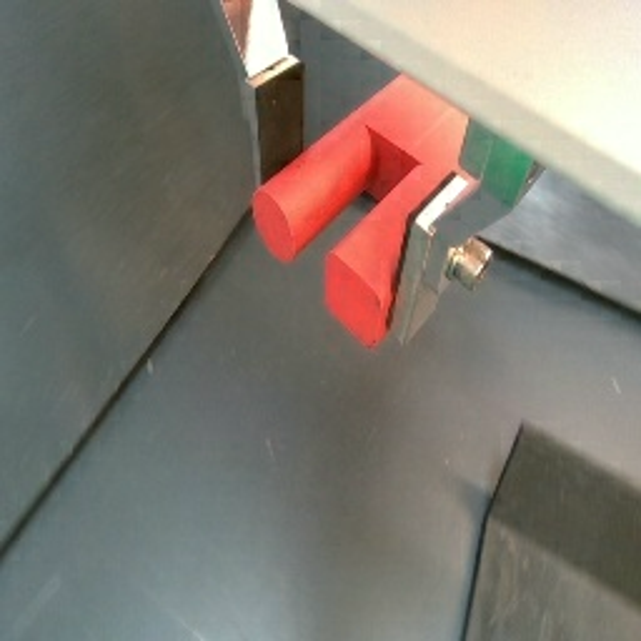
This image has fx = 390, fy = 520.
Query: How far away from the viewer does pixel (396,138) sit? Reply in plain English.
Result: About 0.171 meters from the camera.
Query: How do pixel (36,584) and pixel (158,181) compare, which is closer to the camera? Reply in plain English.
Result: Pixel (36,584) is nearer.
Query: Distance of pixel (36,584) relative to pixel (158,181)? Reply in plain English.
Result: That's roughly 0.178 meters.
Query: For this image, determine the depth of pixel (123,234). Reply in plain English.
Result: Roughly 0.234 meters.
